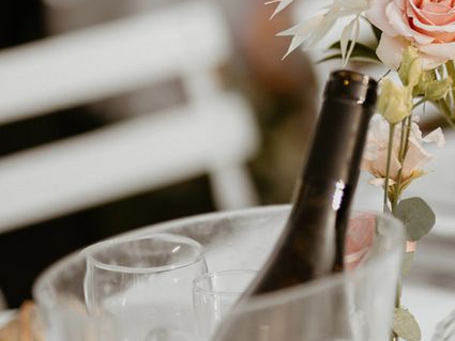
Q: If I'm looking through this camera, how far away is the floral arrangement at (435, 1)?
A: It's 1165 mm away.
